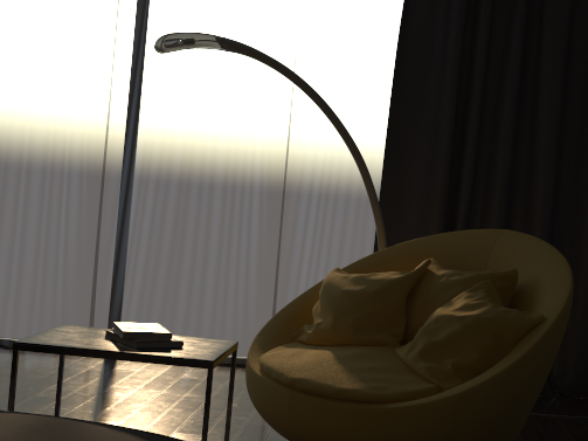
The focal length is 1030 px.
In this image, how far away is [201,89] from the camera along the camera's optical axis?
20.7 ft

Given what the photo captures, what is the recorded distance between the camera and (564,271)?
4.08 m

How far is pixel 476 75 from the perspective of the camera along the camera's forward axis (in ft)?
19.4

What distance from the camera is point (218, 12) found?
20.8 ft

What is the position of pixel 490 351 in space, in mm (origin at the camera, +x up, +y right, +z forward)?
(-495, 742, 3849)

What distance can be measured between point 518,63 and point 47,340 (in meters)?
3.65

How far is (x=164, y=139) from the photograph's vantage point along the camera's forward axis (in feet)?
20.9

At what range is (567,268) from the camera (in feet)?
13.4

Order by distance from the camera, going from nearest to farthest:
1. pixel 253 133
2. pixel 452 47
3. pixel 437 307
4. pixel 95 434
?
pixel 95 434 < pixel 437 307 < pixel 452 47 < pixel 253 133

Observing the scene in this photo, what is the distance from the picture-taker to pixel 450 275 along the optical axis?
4.38 metres

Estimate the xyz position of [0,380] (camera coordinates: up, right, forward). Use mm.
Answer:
(-812, -1484, 5360)

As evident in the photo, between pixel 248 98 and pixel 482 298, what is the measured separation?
107 inches

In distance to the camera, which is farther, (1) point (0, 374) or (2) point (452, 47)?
(2) point (452, 47)

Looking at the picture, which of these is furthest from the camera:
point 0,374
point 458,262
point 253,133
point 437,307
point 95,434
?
point 253,133

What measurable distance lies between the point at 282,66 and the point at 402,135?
4.08ft

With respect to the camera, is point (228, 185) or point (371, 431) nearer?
point (371, 431)

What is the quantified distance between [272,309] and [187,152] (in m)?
1.09

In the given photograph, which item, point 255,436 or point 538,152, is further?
point 538,152

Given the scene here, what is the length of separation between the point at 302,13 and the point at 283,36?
0.18m

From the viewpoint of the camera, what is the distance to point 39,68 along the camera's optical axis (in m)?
6.28

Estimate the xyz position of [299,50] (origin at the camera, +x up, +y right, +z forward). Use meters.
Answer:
(1.04, 0.04, 6.31)

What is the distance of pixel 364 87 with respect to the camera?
627 cm

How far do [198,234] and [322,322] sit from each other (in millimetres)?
2000
